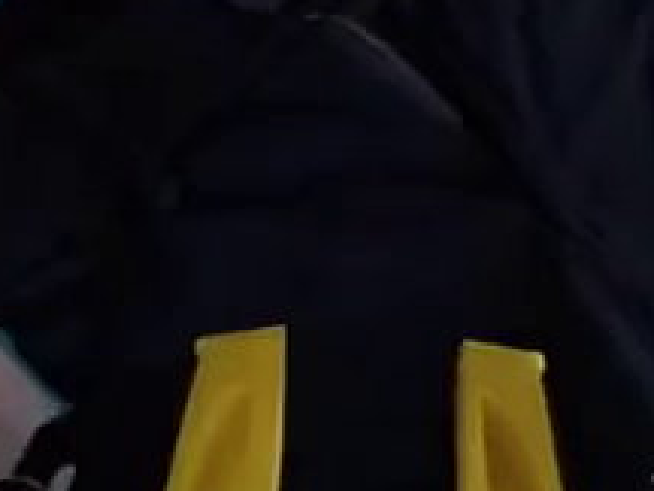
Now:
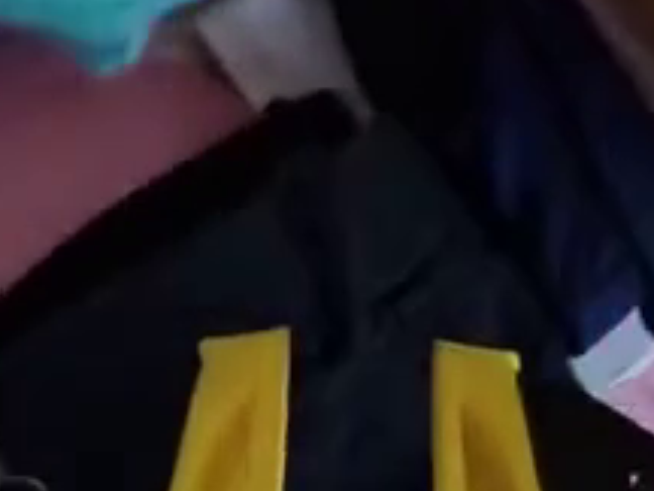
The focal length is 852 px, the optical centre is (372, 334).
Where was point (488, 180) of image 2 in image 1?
out of view
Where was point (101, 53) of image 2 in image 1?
out of view
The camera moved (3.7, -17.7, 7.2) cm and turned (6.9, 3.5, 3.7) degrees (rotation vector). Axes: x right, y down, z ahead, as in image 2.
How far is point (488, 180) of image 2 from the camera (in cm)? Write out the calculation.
In image 1: out of view, so can't triangulate
Depth by eye: about 30.2 cm
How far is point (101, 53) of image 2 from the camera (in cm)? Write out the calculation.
In image 1: out of view, so can't triangulate
Depth by eye: about 18.6 cm
